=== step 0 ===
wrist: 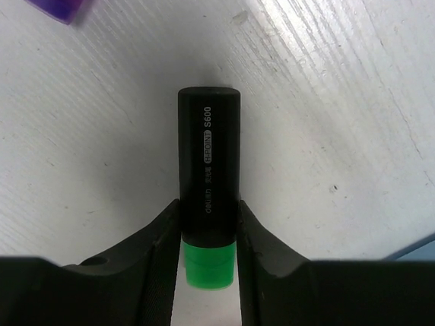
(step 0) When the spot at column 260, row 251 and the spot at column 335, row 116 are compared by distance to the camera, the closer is the spot at column 260, row 251.
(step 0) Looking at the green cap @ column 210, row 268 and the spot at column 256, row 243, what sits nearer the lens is the spot at column 256, row 243.
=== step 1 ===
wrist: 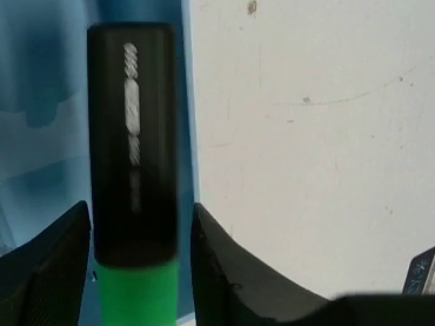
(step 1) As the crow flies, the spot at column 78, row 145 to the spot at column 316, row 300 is 16.0 centimeters.
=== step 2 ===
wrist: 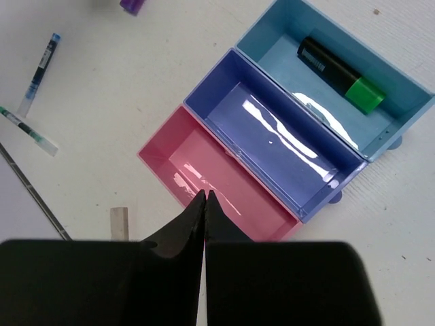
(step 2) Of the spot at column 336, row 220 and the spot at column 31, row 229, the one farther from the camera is the spot at column 31, row 229.
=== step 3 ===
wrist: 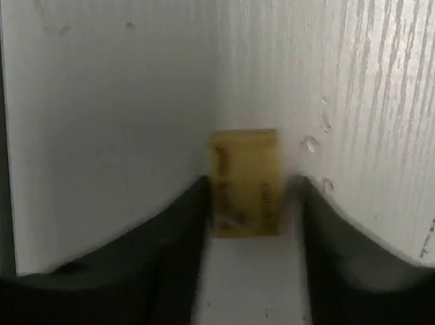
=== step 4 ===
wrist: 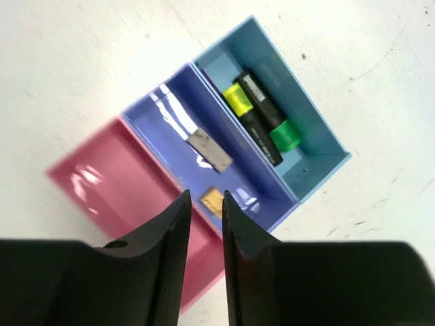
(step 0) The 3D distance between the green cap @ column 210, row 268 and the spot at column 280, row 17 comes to 11.0 centimeters.
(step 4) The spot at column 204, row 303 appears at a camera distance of 31.6 centimeters.
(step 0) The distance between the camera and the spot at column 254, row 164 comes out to 13.7 centimeters.
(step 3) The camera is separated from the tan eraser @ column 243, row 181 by 13.9 centimeters.
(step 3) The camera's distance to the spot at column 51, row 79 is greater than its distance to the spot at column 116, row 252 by 6.0 centimeters.
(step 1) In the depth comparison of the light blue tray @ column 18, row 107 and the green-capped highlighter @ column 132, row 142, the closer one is the green-capped highlighter.
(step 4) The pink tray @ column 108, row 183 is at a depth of 28.1 centimeters.
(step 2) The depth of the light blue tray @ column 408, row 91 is 23.0 centimeters.
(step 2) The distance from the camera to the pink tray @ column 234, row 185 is 32.1 centimeters.
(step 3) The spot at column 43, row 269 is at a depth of 16.8 centimeters.
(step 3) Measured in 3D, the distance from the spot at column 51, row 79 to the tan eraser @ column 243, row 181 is 6.9 centimeters.
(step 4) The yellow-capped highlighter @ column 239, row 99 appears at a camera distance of 29.1 centimeters.
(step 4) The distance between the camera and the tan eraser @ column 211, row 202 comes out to 29.7 centimeters.
